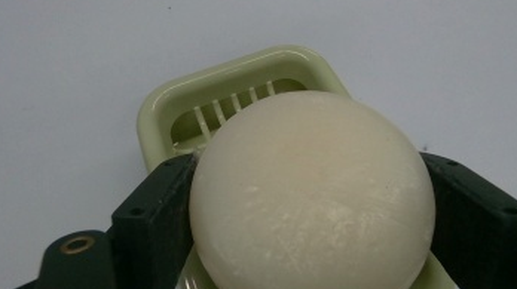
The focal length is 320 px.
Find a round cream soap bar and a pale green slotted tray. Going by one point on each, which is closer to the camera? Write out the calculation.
Round cream soap bar: at (312, 209), depth ≈ 7.2 cm
Pale green slotted tray: at (192, 104), depth ≈ 14.2 cm
Depths: 7.2 < 14.2
Answer: round cream soap bar
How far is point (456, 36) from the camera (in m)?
0.19
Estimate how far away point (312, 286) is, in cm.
6.7
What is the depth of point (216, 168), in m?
0.08
